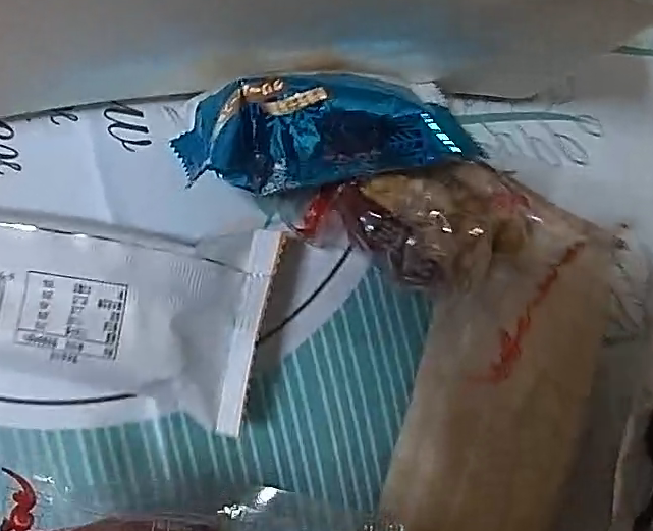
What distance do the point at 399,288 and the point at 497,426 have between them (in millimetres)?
45

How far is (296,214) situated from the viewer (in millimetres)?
167

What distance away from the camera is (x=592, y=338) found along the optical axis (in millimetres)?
170

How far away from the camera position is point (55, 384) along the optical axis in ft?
0.467

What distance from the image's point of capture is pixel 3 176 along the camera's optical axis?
0.150 meters

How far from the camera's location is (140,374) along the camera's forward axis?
0.487 ft

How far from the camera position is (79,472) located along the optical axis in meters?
0.139

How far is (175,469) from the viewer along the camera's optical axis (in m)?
0.146

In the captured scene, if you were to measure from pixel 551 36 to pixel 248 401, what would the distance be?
119 millimetres

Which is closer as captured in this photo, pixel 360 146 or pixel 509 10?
pixel 509 10

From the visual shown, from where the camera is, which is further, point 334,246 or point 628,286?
point 628,286

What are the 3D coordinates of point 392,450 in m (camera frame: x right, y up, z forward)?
(0.019, -0.048, 0.163)

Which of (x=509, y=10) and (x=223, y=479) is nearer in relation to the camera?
(x=509, y=10)

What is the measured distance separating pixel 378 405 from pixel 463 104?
0.324ft

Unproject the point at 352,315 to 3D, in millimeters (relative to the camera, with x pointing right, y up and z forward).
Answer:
(7, -13, 168)

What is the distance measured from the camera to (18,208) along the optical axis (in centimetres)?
14.9

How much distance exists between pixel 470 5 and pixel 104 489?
0.140m

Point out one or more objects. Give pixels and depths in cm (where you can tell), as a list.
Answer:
- blue packet (321, 138): 14.3 cm
- tan packet (504, 418): 15.7 cm
- white bin (97, 0): 10.0 cm
- clear nut packet (443, 224)
